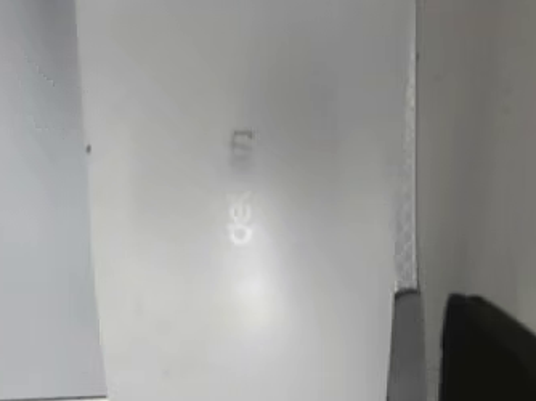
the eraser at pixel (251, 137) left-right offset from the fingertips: Right: 1.0 centimeters
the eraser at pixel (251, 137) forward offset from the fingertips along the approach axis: 4.5 centimeters
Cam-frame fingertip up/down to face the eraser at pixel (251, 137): Up
